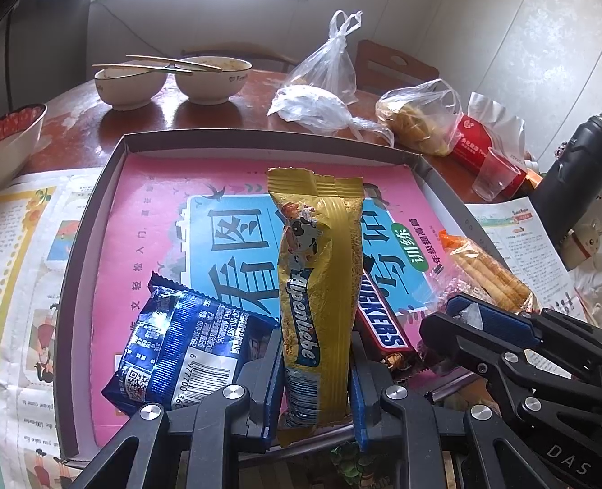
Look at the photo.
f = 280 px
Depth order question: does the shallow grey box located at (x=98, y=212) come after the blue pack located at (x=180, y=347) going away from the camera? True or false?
true
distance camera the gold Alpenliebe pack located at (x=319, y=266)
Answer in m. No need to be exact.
Seen from the camera, the gold Alpenliebe pack located at (x=319, y=266) lies at a depth of 0.09 meters.
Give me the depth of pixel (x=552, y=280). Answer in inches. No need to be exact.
From where the picture was taken, pixel (x=552, y=280) is about 11 inches away.
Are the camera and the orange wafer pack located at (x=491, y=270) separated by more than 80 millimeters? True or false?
true
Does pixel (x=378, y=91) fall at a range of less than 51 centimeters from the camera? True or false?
false
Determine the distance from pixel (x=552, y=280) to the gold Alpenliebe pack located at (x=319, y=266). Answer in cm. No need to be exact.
From pixel (x=552, y=280) to the gold Alpenliebe pack located at (x=319, y=266) it is 40 centimeters.
